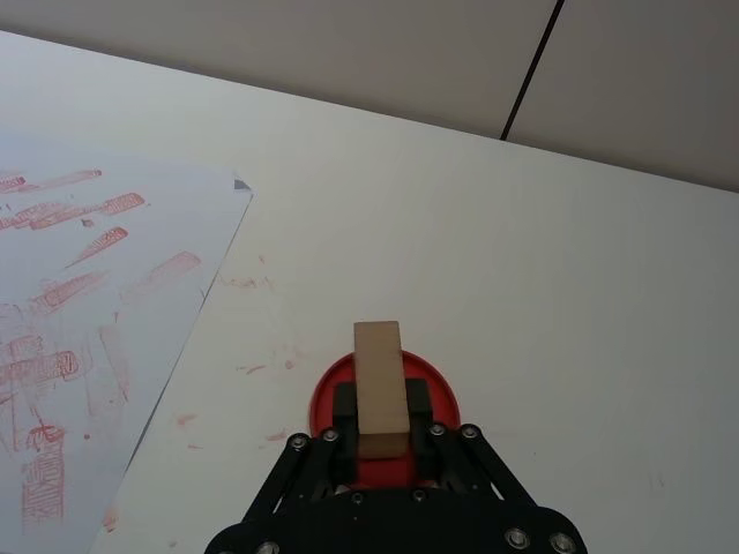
1. Estimate depth: the white table at pixel (554, 290). Use cm.
About 26.2 cm.
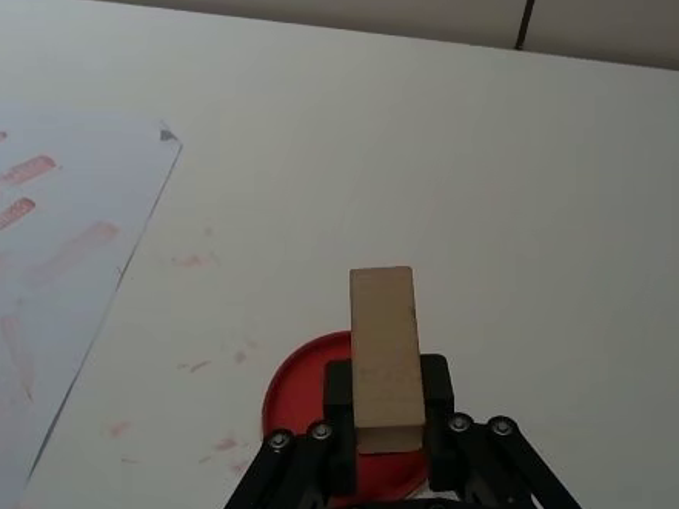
2. Estimate depth: the stamp at pixel (387, 351). Use cm.
About 16.2 cm.
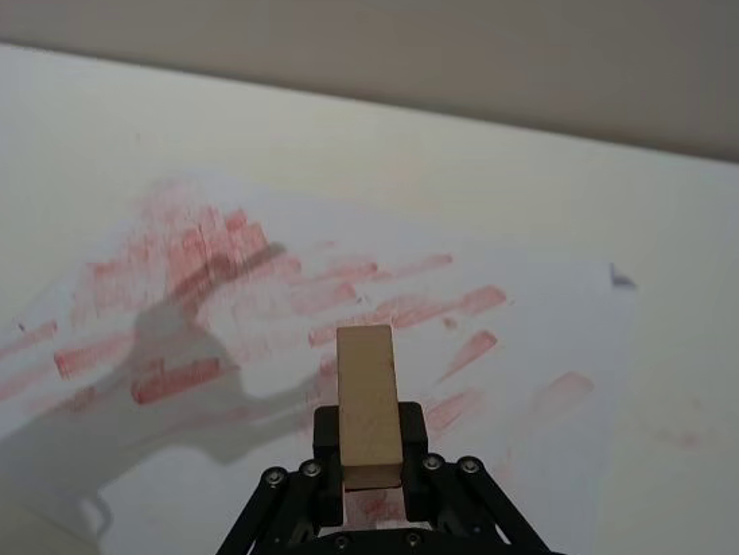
3. Estimate depth: the point at (143, 375). Use cm.
About 25.3 cm.
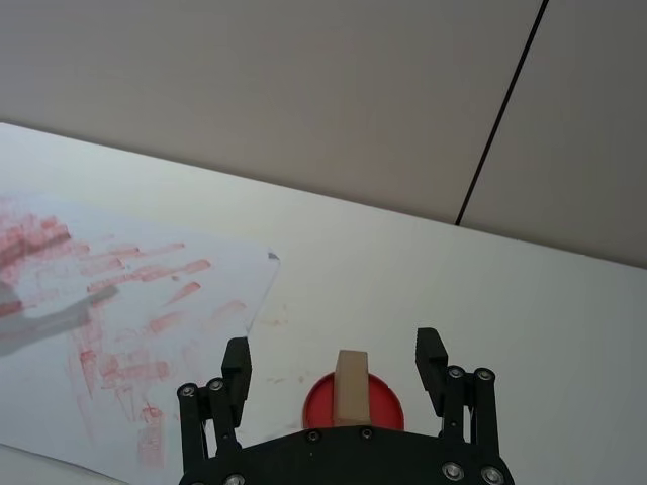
4. Estimate depth: the point at (380, 313). Use cm.
About 32.6 cm.
